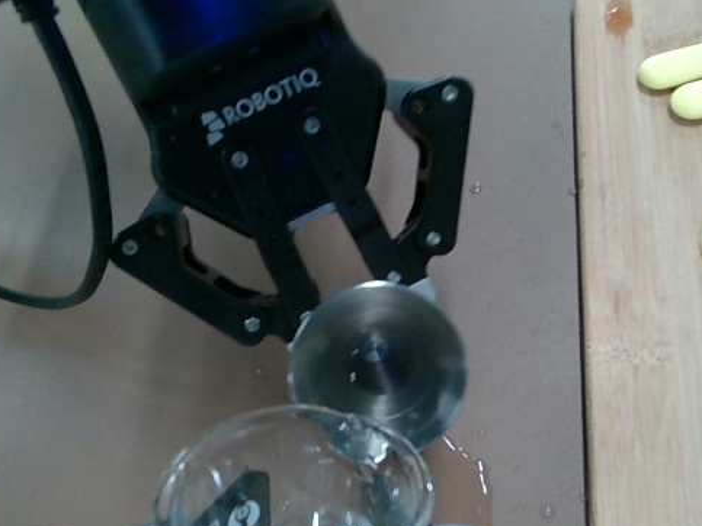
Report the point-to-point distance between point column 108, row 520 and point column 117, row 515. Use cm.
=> 0.6
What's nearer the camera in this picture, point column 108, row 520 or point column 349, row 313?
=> point column 349, row 313
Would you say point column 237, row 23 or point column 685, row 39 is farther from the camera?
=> point column 685, row 39
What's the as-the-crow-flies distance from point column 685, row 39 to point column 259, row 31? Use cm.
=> 27.5
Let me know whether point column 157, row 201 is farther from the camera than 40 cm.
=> no
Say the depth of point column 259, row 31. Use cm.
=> 14.8
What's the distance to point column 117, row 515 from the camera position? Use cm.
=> 31.7
